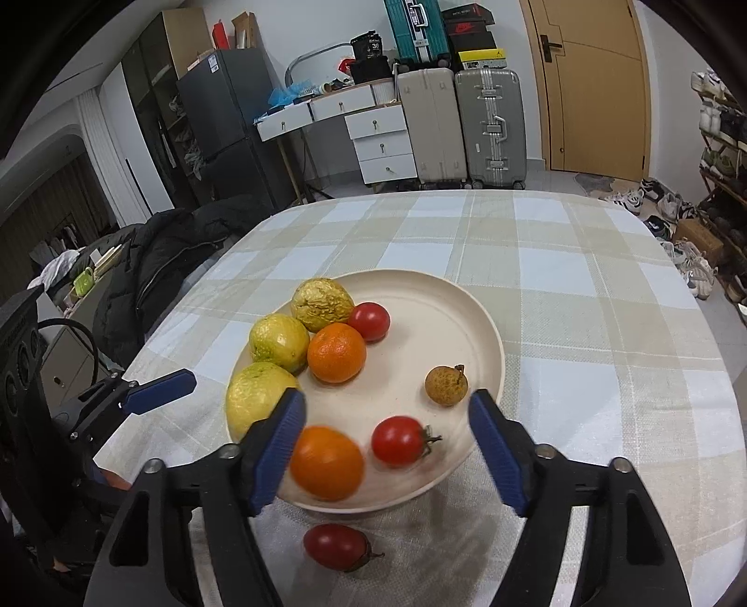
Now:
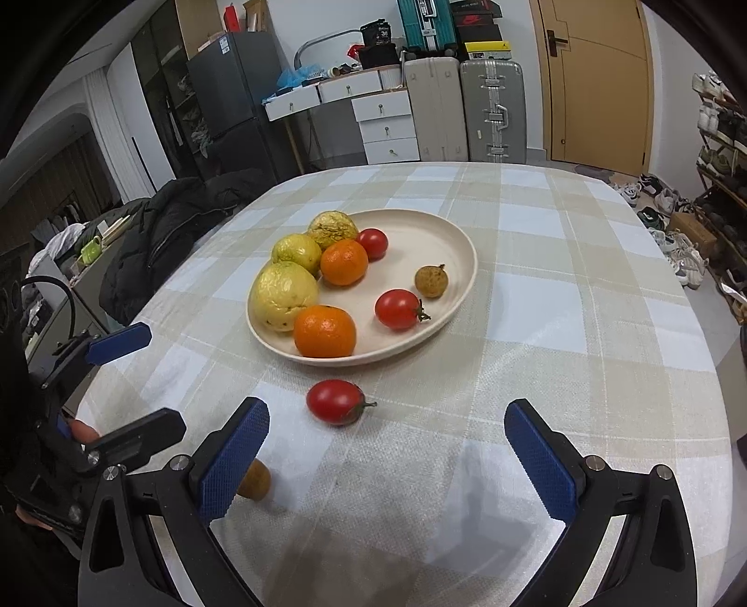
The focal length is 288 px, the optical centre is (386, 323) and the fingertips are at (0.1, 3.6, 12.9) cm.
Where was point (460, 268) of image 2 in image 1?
[480, 354]
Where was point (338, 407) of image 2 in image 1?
[340, 555]
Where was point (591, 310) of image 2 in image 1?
[630, 401]
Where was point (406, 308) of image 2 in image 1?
[412, 444]
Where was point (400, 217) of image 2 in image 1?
[403, 280]
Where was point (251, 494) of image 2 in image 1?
out of view
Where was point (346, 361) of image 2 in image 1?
[344, 514]
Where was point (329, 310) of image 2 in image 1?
[320, 435]
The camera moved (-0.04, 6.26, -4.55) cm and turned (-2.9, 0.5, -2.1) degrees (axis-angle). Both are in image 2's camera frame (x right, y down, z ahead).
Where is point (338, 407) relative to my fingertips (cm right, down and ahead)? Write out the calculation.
Match in image 1: (340, 555)
Lens distortion: too large to triangulate
Depth by eye ≈ 15.0 cm
Right of the camera ≈ -2.6 cm
Down from the camera ≈ 4.6 cm
From the fingertips = (right, down, depth) - fingertips = (-2.6, 4.6, 15.0) - (0.1, 3.6, 12.9) = (-2.7, 1.0, 2.1) cm
Between the fingers? no
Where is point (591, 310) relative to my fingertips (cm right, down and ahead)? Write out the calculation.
Match in image 1: (630, 401)
Lens distortion: too large to triangulate
Depth by eye ≈ 18.6 cm
Right of the camera ≈ 16.3 cm
Down from the camera ≈ -1.0 cm
From the fingertips = (right, down, depth) - fingertips = (16.3, -1.0, 18.6) - (0.1, 3.6, 12.9) = (16.2, -4.6, 5.7) cm
Between the fingers? no
